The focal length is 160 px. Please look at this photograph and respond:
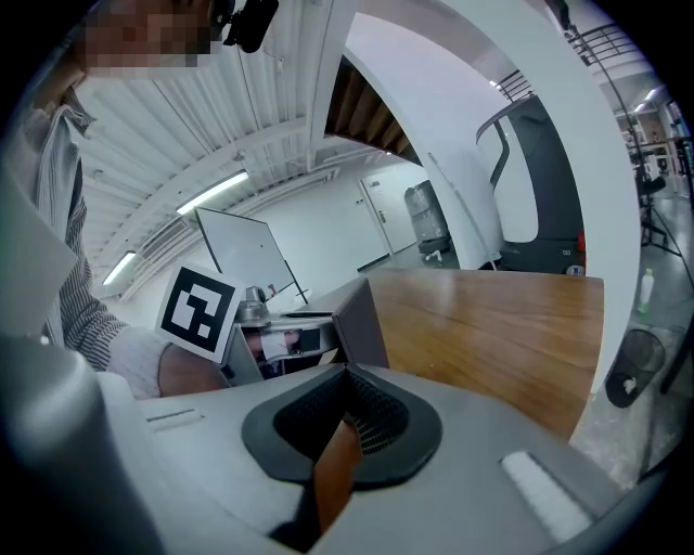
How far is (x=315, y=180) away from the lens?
314.8 centimetres

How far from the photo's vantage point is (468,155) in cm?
94.3

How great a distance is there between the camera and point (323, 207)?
3398mm

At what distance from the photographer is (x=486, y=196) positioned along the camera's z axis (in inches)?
38.95

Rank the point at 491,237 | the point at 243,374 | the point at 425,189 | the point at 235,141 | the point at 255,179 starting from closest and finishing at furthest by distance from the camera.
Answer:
the point at 243,374
the point at 491,237
the point at 235,141
the point at 425,189
the point at 255,179

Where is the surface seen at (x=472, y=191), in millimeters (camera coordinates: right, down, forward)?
(914, -646, 950)

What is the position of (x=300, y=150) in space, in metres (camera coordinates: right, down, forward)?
(-0.796, -2.193, 2.309)

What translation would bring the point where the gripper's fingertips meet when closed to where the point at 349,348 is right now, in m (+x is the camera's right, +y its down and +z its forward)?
(0.008, 0.000, 0.012)

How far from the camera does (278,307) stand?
3.038 metres

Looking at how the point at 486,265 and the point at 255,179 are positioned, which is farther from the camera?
the point at 255,179

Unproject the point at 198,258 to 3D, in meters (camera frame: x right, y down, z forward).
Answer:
(-3.123, -0.432, 2.734)

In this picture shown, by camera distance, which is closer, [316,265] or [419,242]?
[419,242]

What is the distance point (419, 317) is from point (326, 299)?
570 millimetres

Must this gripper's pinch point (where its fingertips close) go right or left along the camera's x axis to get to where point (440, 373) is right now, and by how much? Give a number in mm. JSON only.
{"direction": "right", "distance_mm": 138}

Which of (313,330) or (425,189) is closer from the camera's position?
(313,330)

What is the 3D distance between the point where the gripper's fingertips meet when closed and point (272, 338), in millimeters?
60

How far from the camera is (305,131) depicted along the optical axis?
1936mm

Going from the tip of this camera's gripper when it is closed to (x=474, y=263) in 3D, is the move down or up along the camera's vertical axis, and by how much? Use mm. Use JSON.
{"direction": "up", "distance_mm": 163}

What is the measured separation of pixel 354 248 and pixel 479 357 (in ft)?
11.621

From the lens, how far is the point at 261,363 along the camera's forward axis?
0.128 metres

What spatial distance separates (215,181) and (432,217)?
10.995 ft

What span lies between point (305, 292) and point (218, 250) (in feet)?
7.272

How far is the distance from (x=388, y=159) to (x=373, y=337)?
4.884 m

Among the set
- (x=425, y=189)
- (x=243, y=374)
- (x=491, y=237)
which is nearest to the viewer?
(x=243, y=374)

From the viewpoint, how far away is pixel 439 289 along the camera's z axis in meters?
0.415

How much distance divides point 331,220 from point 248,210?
1.747 metres

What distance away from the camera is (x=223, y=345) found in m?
0.099
